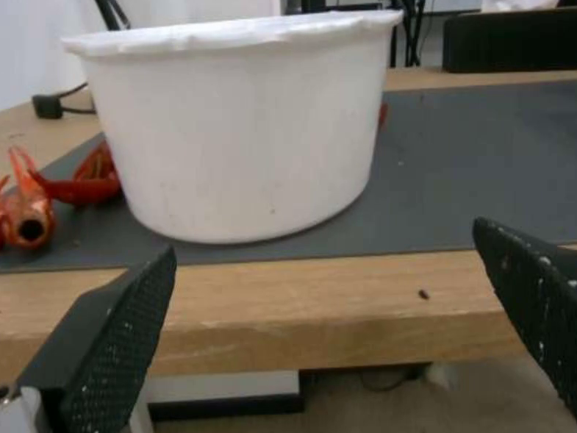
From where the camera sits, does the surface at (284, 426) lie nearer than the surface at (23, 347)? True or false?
False.

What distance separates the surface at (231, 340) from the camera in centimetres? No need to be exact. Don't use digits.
Sixteen centimetres.

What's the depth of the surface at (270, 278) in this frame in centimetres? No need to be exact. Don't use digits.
Nineteen centimetres.

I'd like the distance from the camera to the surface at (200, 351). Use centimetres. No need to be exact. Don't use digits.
Seventeen centimetres.

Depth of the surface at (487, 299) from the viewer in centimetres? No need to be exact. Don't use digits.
Sixteen centimetres.

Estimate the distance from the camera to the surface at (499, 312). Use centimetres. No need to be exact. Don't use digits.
Fifteen centimetres.

